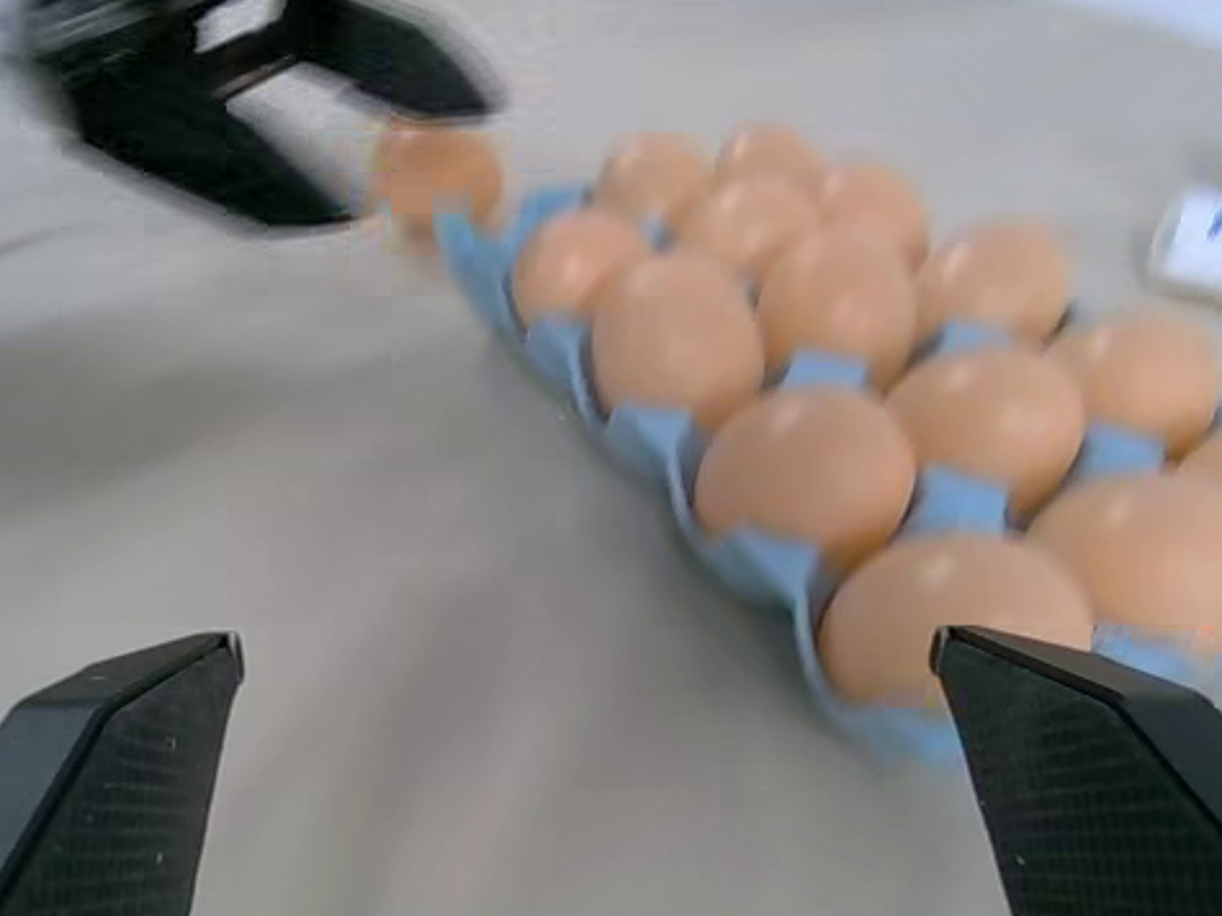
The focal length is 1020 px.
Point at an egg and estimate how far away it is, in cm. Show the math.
Pixel: (878, 649)
Endpoints: (825, 664), (1060, 566)
Span in pixels = √((1060 - 825)² + (664 - 566)²) = 255 px
True span ≈ 4.7 cm
Depth = focal length × true span / span in pixels = 1020 × 4.7 / 255 = 18.8 cm
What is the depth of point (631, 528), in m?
0.266
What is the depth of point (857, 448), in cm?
20.8
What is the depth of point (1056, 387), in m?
0.226
